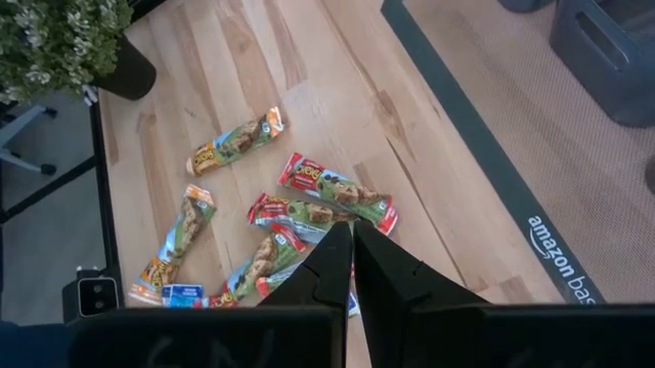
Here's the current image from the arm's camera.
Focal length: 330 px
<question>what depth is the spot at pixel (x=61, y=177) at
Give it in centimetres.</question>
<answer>179.5 centimetres</answer>
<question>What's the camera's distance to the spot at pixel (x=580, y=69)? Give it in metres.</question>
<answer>0.284 metres</answer>
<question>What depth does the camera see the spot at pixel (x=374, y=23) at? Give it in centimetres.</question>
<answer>38.7 centimetres</answer>
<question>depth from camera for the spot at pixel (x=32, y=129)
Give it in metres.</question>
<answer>2.008 metres</answer>
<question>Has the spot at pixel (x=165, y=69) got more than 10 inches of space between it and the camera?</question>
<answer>Yes</answer>
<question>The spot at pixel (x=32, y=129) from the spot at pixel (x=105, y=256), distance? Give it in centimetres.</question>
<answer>222.1 centimetres</answer>
